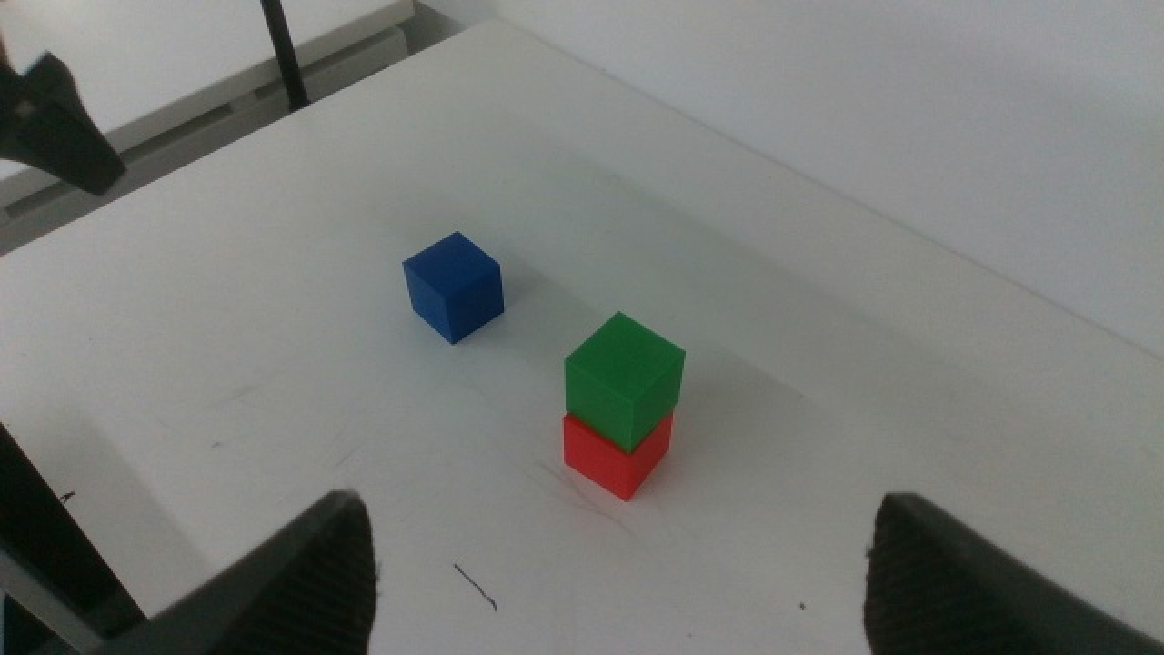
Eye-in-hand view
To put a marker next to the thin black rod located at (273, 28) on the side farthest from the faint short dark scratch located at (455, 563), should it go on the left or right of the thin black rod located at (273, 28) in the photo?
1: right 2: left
2: left
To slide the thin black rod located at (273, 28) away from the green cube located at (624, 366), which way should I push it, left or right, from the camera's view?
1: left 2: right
1: left
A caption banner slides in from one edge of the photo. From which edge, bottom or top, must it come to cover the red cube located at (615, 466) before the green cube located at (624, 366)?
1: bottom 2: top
1: bottom
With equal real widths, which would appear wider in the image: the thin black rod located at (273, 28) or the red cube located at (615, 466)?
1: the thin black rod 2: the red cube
2: the red cube
